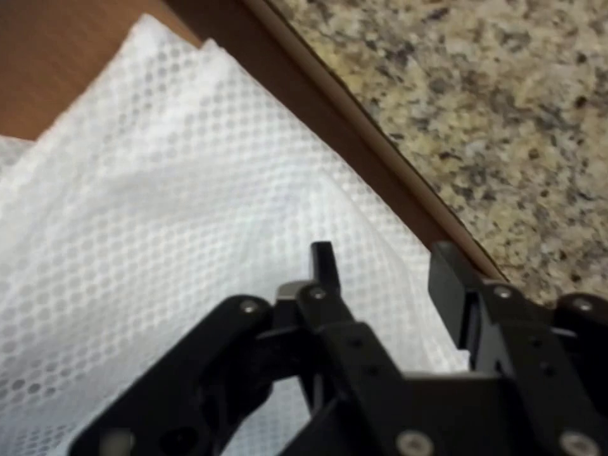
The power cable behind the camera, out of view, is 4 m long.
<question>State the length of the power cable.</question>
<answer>4 m</answer>
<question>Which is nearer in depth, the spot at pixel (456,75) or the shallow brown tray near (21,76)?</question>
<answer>Weighing the spot at pixel (456,75) against the shallow brown tray near (21,76) for camera distance, the nearer is the shallow brown tray near (21,76).</answer>
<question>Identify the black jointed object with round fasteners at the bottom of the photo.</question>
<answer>It looks like the robot's or hand-held device's own gripper.</answer>
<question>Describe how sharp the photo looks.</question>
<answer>Slightly blurry and soft</answer>
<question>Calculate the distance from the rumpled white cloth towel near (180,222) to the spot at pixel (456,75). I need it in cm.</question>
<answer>The 3D distance between the rumpled white cloth towel near (180,222) and the spot at pixel (456,75) comes to 16.3 centimeters.</answer>
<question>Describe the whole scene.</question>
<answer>A black gripper reaches in over a rumpled white sheet with a dotted texture, which lies against a brown surface with a raised edge. Beyond that edge is a speckled, granite-like surface in beige, grey and dark tones.</answer>
